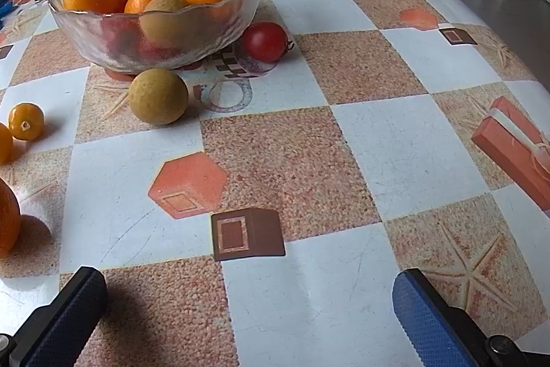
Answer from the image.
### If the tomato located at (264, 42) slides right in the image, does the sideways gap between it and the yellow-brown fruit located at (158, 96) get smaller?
No.

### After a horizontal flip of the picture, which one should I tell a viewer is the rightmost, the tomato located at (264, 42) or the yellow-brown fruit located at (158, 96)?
The yellow-brown fruit.

